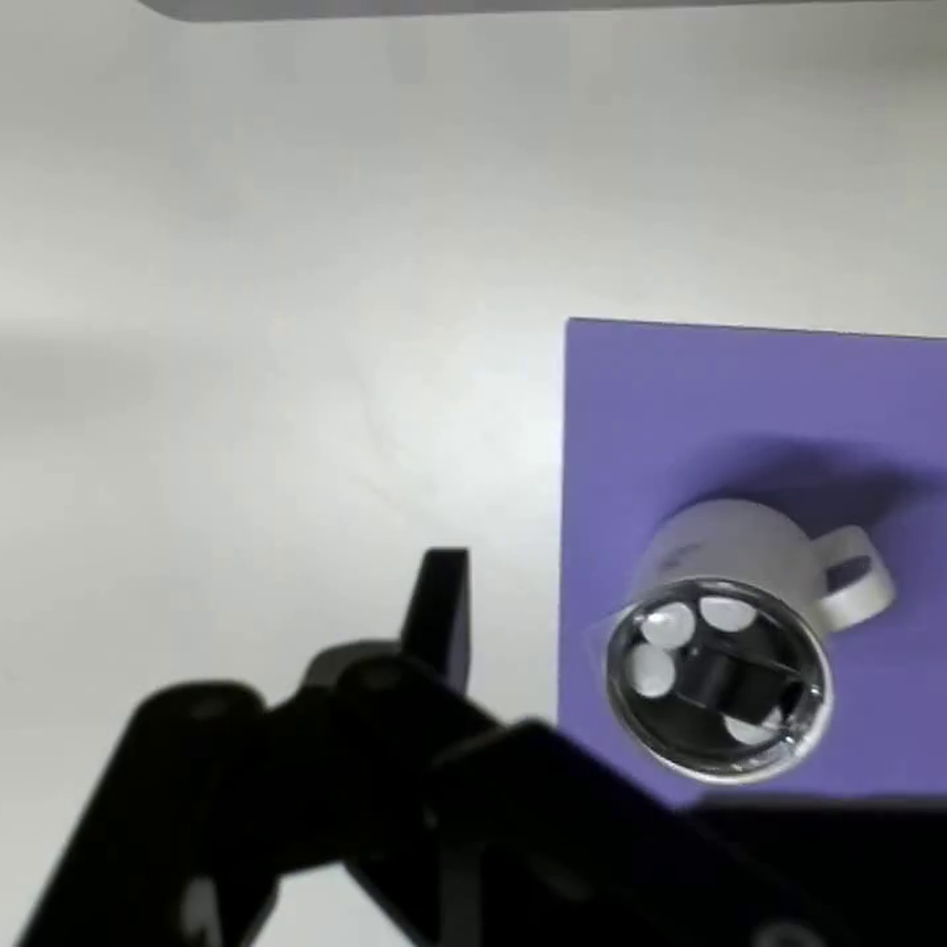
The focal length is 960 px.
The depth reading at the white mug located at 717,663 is 36.7 centimetres.
